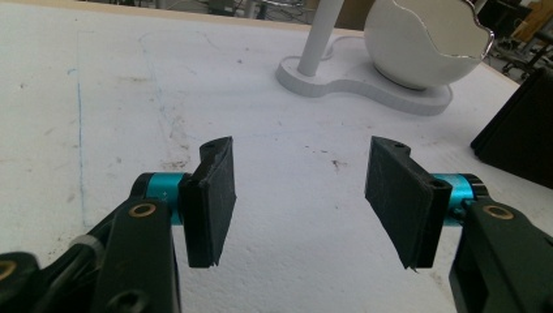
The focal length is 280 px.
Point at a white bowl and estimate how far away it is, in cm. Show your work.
Location: (429, 41)
Edge pixels: (365, 44), (491, 44)
Size in pixels = 491 - 365 = 126 px
Physical size: about 13.3 cm
Depth = focal length * physical size / size in pixels = 280 * 13.3 / 126 = 29.6 cm
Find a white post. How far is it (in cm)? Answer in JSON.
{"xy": [328, 16], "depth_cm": 25.4}
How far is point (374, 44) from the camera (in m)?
0.320
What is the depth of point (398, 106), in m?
0.318
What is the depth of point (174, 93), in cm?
23.6
